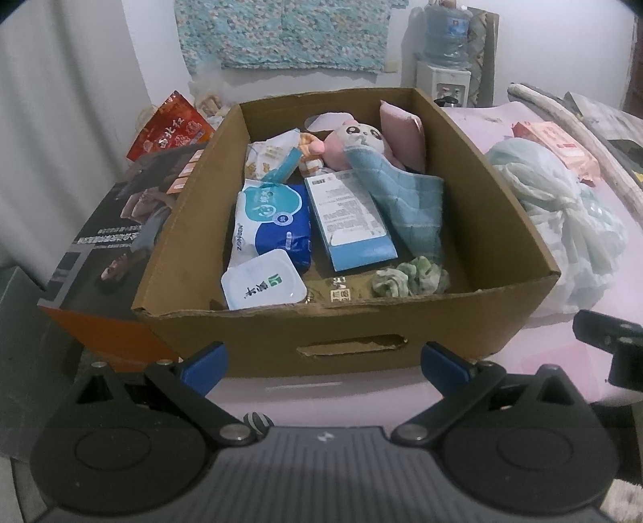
In this image, pixel <127, 148> is behind the cardboard box located at <346, 350> by roughly 37.8in.
The camera sees pixel <251, 197> at a depth of 12.6in.
The range from the camera to pixel <532, 278> is 6.6in.
